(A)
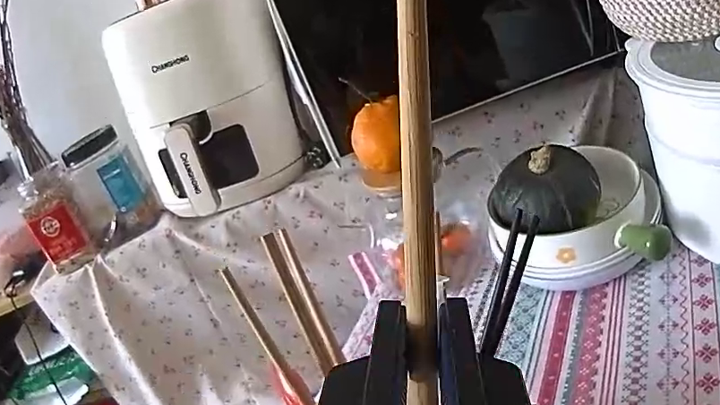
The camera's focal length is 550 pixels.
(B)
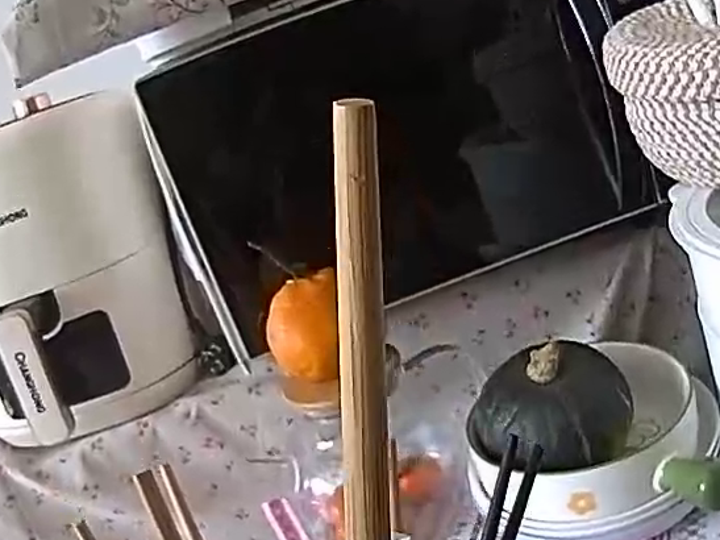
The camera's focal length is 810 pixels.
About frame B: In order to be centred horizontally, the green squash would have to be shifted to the left.
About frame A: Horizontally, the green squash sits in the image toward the right.
